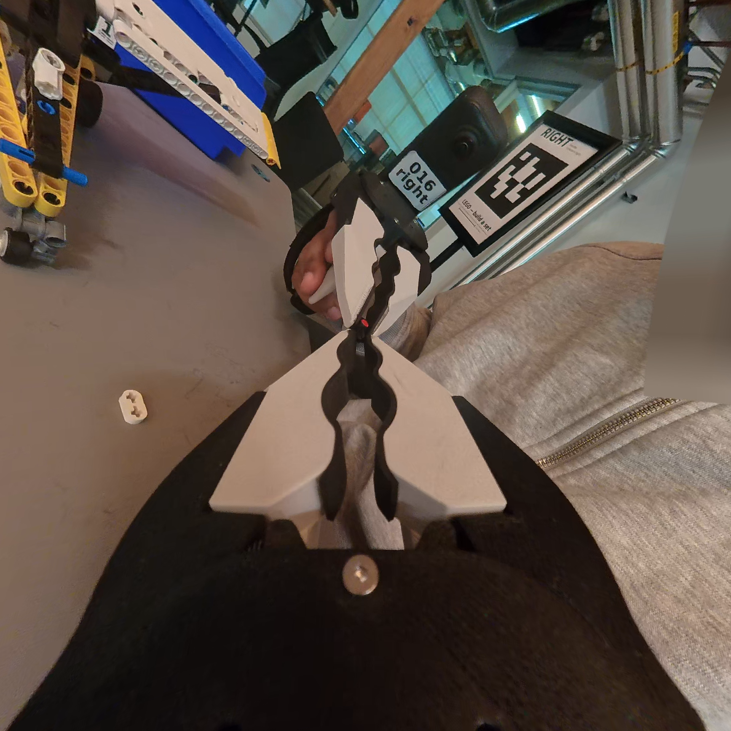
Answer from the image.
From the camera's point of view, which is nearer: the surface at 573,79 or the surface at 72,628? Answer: The surface at 72,628.
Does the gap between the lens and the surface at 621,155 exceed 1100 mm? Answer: Yes.
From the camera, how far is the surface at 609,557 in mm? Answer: 161 mm.
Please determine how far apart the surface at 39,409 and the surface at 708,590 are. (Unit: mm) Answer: 293 mm.
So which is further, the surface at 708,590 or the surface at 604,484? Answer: The surface at 604,484.
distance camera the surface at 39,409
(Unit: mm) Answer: 113 mm.
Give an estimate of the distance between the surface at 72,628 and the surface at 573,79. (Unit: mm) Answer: 3952 mm.
